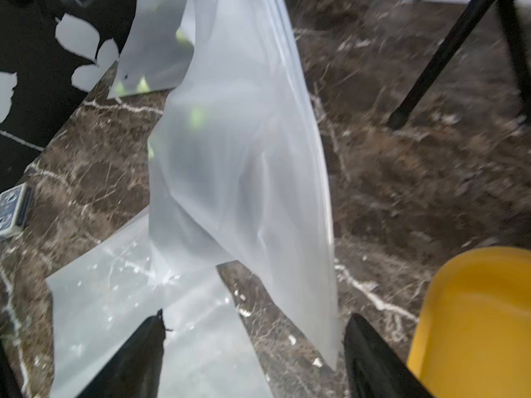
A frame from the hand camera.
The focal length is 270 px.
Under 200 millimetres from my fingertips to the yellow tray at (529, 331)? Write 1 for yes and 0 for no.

0

